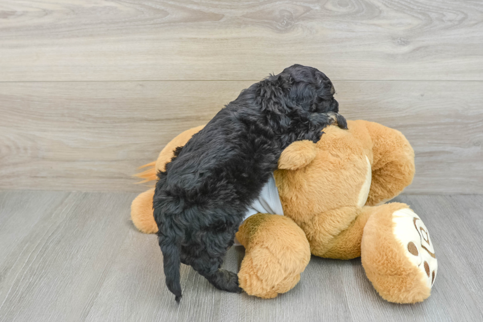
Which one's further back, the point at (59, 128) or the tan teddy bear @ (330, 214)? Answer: That's the point at (59, 128).
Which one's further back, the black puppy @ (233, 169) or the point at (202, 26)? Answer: That's the point at (202, 26).
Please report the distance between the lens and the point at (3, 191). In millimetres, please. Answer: About 939mm from the camera.
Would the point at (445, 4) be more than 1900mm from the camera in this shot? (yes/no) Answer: No.
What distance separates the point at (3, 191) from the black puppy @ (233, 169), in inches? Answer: Estimated: 21.6in.
